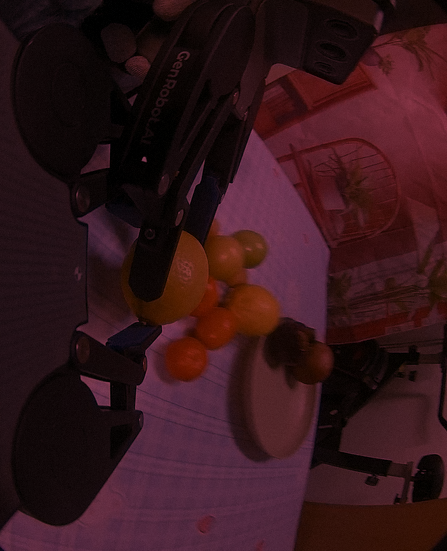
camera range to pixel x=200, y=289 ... 5.5 inches.
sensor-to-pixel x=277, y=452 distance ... 10.1 inches.
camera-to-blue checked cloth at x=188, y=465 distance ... 7.3 inches.
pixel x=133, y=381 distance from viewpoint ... 3.5 inches.
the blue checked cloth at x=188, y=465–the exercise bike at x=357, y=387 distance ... 41.1 inches.
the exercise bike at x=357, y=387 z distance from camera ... 36.9 inches.
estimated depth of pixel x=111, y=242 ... 7.6 inches.
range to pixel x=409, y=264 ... 32.4 inches.
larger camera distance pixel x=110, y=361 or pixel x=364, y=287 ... Pixel x=364, y=287.
